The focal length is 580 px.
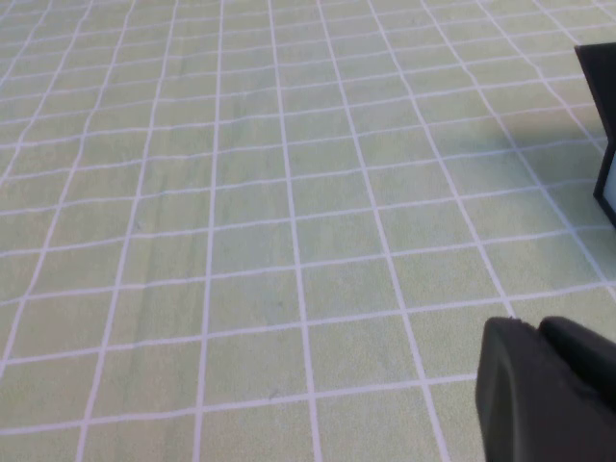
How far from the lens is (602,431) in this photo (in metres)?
0.072

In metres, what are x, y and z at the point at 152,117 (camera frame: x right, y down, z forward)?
(-0.118, -0.095, 0.456)

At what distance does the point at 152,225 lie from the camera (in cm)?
35.8

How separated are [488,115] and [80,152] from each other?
0.293 meters

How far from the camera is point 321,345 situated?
0.913ft

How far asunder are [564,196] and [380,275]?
0.393 feet

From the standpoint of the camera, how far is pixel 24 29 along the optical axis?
0.626 metres

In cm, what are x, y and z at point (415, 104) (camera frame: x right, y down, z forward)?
(8.1, -9.8, 42.7)

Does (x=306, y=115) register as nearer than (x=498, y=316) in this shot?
No

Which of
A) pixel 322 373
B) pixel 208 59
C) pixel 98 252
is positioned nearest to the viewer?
pixel 322 373

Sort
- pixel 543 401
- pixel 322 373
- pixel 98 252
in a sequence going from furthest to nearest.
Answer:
pixel 98 252 > pixel 322 373 > pixel 543 401

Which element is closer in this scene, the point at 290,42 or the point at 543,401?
the point at 543,401

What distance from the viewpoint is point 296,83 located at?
47.2 cm

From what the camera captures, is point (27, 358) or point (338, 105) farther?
point (338, 105)

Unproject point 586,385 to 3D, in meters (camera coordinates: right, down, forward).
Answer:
(0.041, 0.021, 0.086)

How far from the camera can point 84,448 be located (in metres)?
0.252

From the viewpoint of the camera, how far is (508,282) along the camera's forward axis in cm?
29.3

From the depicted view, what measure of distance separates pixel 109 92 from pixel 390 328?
1.116ft

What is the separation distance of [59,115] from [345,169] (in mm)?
250

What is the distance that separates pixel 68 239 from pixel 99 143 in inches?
4.16

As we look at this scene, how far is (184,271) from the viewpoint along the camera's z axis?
1.067 ft

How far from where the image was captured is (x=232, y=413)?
0.841 ft

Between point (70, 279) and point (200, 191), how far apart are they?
3.82 inches
